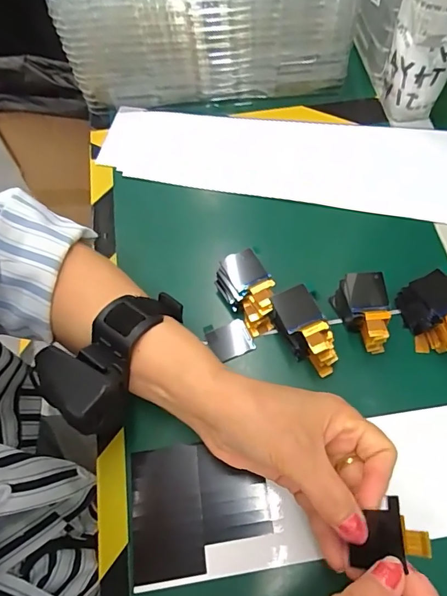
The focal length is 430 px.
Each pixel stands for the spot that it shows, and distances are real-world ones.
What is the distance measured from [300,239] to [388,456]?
235 millimetres

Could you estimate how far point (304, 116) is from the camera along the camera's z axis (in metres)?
0.448

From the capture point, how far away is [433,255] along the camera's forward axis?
0.370 m

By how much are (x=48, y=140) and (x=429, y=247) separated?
0.732 meters

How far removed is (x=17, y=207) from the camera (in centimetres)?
31.3

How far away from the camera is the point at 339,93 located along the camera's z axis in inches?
17.90

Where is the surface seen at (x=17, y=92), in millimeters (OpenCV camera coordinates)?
(-321, -321, 758)

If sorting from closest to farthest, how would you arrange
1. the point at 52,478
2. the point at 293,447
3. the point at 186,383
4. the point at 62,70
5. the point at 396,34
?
the point at 293,447
the point at 186,383
the point at 52,478
the point at 396,34
the point at 62,70

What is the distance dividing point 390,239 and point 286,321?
151 millimetres

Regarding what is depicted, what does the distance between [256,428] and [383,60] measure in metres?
0.407

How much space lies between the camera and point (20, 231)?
0.305m

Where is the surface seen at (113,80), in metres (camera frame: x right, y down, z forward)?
(-0.101, -0.206, 0.448)

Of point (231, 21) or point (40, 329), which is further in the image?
point (231, 21)

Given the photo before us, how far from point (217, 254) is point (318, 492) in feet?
0.911

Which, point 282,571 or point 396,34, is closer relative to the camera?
point 282,571

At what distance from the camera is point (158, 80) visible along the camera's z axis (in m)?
0.449

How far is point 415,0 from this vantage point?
35.5cm

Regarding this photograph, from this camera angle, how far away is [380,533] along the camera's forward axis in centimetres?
19.2

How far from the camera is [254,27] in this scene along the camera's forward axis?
1.330 ft

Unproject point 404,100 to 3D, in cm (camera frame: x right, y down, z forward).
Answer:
(17.8, -18.9, 41.4)

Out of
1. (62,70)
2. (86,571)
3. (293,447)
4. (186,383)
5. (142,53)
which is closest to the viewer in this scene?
(293,447)

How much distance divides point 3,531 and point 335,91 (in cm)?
48.9

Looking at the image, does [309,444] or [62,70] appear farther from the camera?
[62,70]
